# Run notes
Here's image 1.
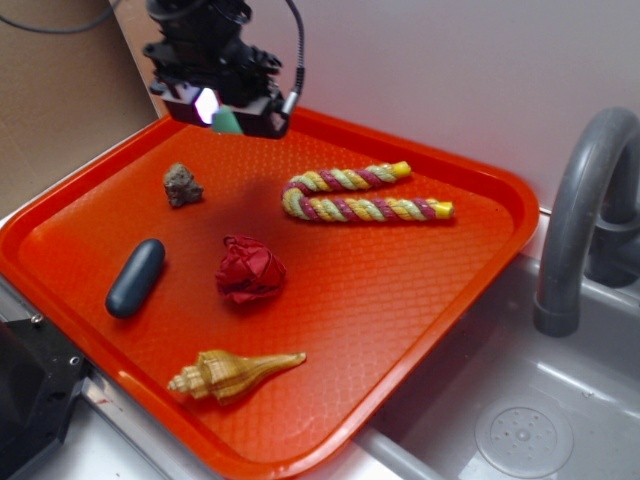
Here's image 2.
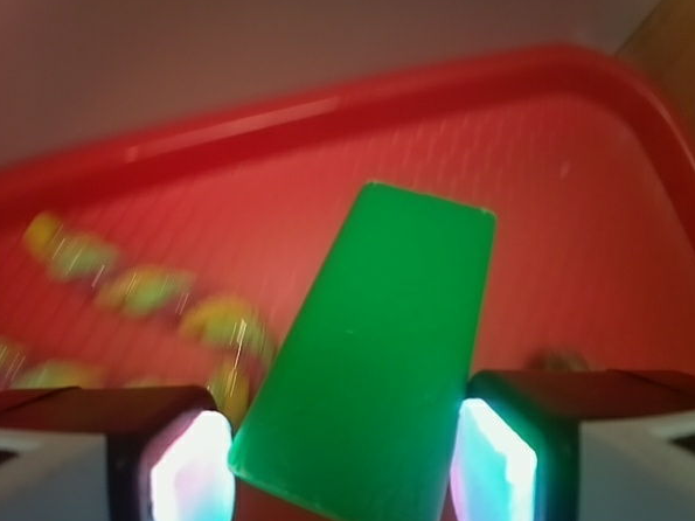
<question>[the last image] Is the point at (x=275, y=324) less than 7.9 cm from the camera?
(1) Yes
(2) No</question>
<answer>2</answer>
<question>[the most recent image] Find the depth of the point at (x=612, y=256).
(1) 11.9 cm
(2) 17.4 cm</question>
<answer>2</answer>
